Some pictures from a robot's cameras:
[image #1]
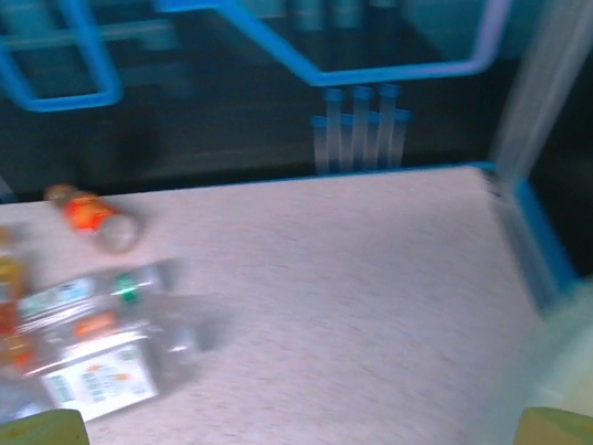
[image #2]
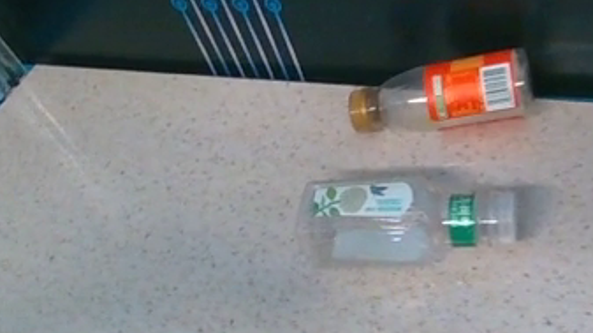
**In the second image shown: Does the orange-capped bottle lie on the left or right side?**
right

